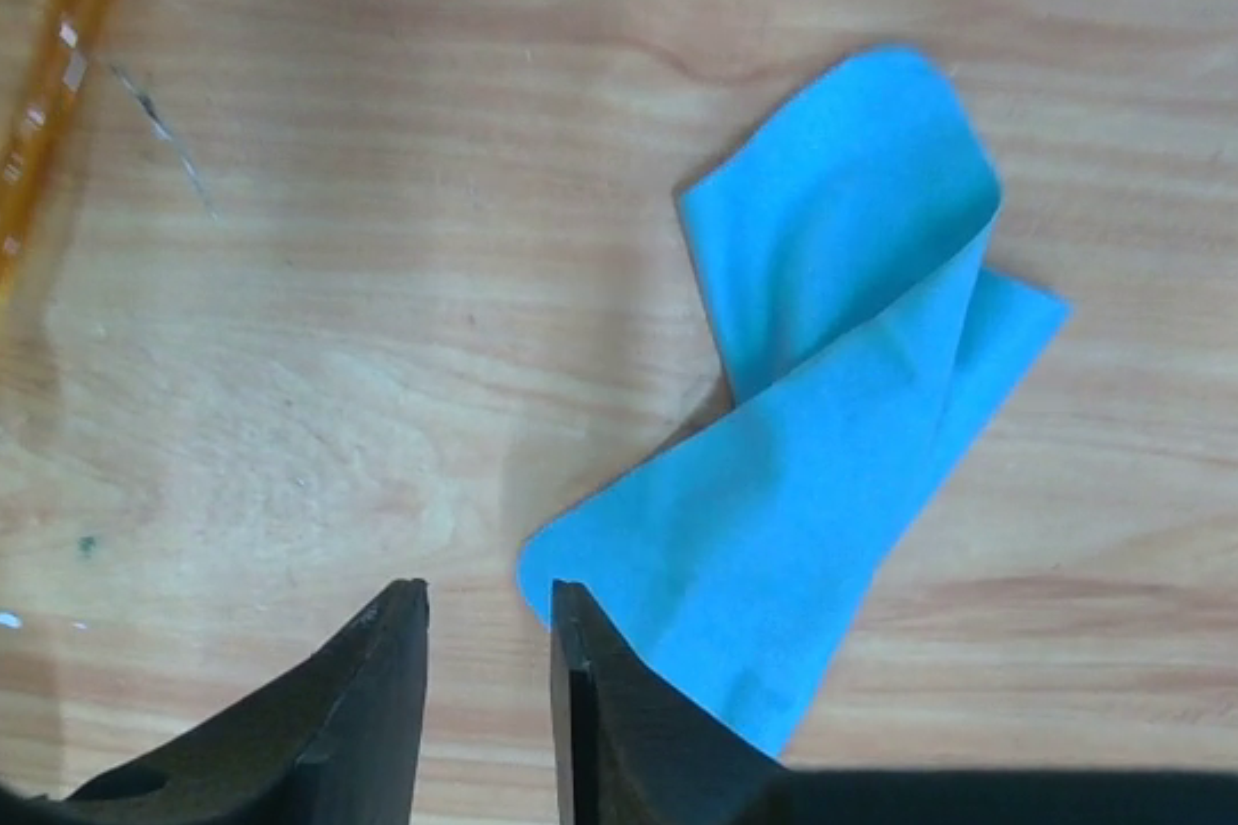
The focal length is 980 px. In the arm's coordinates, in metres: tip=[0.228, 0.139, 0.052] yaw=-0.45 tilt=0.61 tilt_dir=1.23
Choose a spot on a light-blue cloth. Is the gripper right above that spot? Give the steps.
Light-blue cloth: at (880, 339)
Where the gripper would land: (508, 536)
Gap right in the picture ≈ 0.059 m
Gap up in the picture ≈ 0.041 m
Picture right, in the arm's axes = (cos(yaw), sin(yaw)) = (cos(-0.45), sin(-0.45)) = (0.900, -0.435)
Picture up, in the arm's axes = (-sin(yaw), cos(yaw)) = (0.435, 0.900)
Move = gap right * picture right + gap up * picture up = 0.059 * (0.900, -0.435) + 0.041 * (0.435, 0.900) = (0.071, 0.011) m
Goal = tip + move = (0.228, 0.139) + (0.071, 0.011) = (0.299, 0.150) m
Distance to move = sqrt(0.071^2 + 0.011^2) = 0.072 m
Lined up (within 0.02 m)? 0.072 >= 0.02, so no
